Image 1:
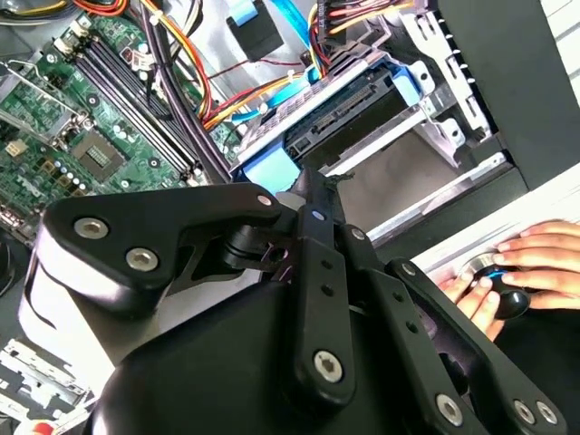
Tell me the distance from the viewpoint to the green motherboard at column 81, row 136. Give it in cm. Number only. 33.6
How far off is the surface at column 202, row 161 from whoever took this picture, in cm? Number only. 27.6
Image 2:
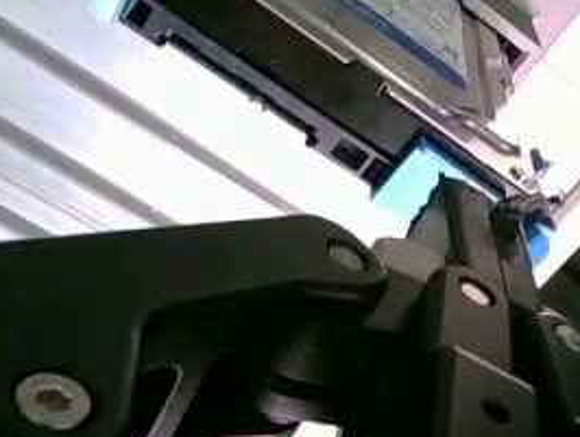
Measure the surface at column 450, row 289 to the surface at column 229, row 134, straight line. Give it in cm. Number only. 26.6
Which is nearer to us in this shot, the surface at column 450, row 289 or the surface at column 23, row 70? surface at column 450, row 289
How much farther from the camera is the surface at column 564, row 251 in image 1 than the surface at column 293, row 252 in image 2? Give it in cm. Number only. 26.1
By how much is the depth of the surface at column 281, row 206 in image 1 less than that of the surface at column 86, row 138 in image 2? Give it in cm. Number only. 25.5
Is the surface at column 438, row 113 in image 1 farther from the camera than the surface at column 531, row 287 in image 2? Yes
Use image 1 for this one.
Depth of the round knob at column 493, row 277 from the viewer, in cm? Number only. 39.8
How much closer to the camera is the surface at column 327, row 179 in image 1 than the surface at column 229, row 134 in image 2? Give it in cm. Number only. 21.1
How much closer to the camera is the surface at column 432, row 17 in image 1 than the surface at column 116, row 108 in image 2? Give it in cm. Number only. 21.8
